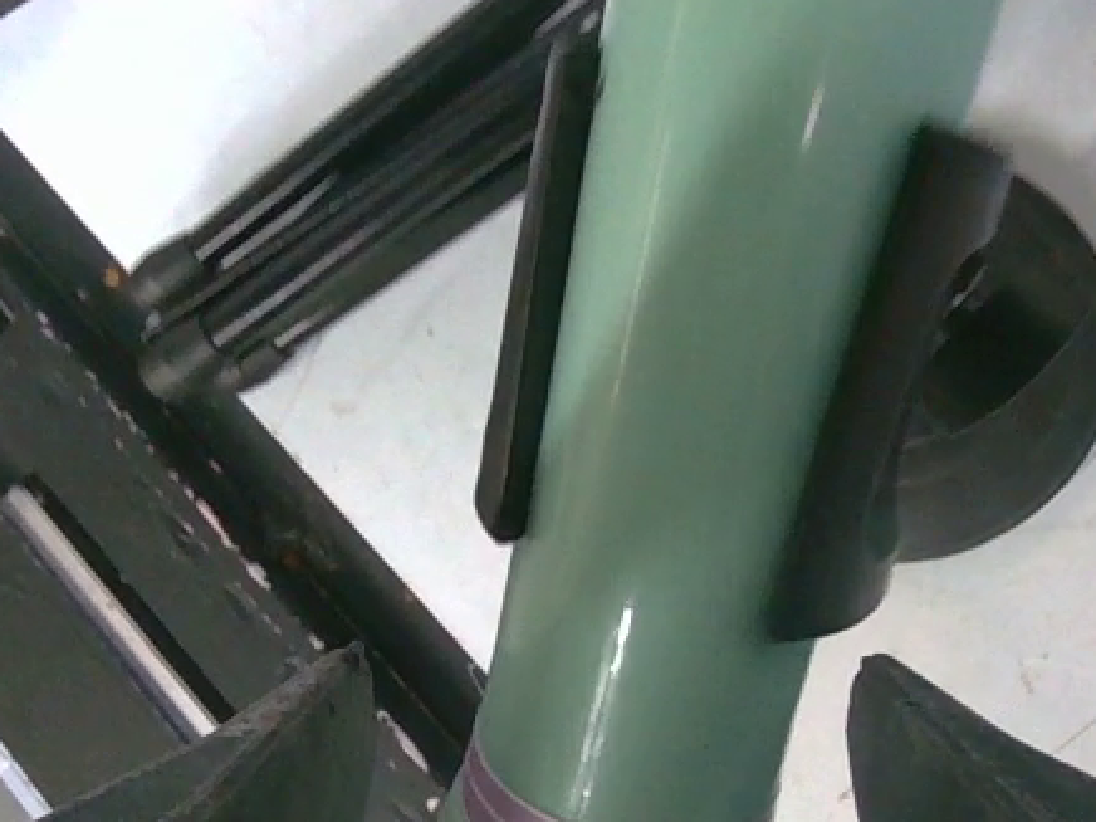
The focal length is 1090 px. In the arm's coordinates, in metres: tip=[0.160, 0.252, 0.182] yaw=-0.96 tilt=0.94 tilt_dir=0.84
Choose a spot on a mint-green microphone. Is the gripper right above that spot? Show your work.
Mint-green microphone: at (793, 54)
Going straight down, the gripper lands at: (608, 673)
Offset right in the image ~ 0.033 m
Offset up in the image ~ 0.055 m
Image right, in the arm's axes = (cos(yaw), sin(yaw)) = (cos(-0.96), sin(-0.96)) = (0.574, -0.819)
Image up, in the arm's axes = (-sin(yaw), cos(yaw)) = (0.819, 0.574)
Move = offset right * image right + offset up * image up = 0.033 * (0.574, -0.819) + 0.055 * (0.819, 0.574) = (0.064, 0.005) m
Goal = tip + move = (0.160, 0.252) + (0.064, 0.005) = (0.224, 0.257) m
Length of the move = sqrt(0.064**2 + 0.005**2) = 0.064 m
Lined up (within 0.02 m)? 0.064 >= 0.02, so no
